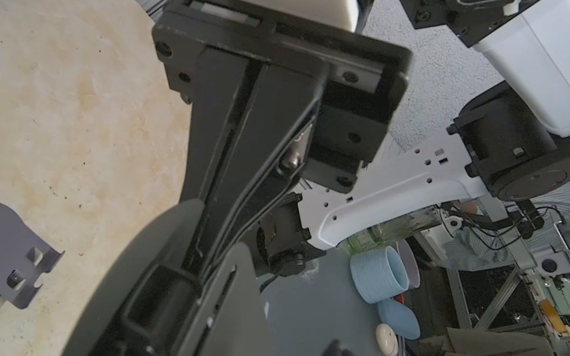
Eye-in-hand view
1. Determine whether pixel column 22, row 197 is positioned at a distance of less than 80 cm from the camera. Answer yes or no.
Yes
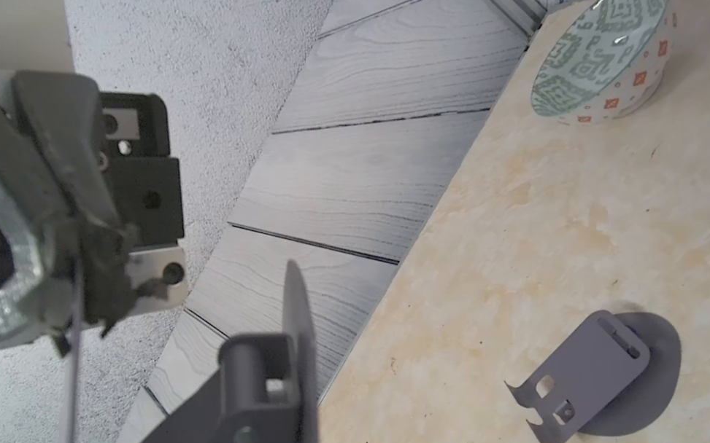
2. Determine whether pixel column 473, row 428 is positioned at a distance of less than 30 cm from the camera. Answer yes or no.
No
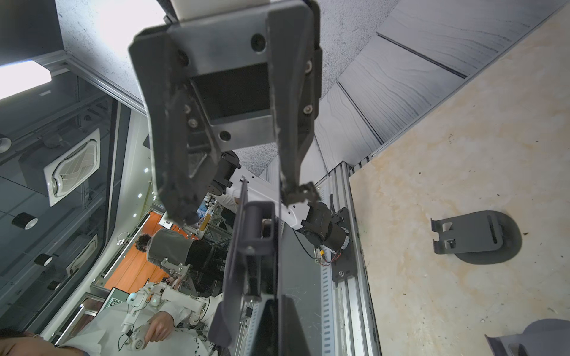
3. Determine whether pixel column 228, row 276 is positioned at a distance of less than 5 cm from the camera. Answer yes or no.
No
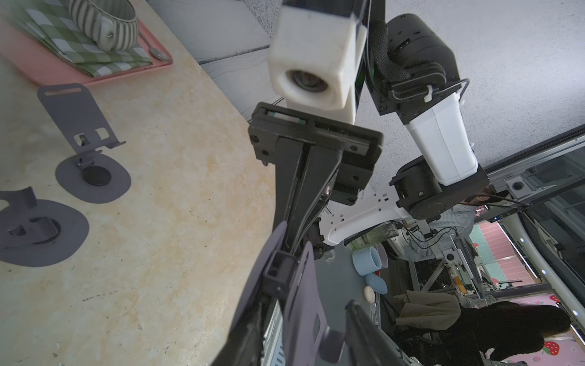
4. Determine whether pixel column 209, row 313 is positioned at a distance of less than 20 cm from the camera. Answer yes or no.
No
